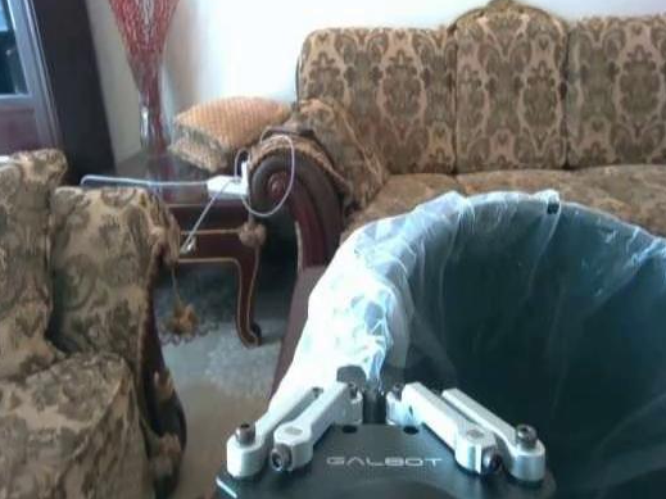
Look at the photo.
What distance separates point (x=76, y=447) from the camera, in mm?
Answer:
796 mm
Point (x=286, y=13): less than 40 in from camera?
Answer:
no
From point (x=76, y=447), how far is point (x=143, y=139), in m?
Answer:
1.70 m
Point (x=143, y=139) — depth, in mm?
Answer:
2237 mm
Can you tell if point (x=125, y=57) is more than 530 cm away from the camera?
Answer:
no
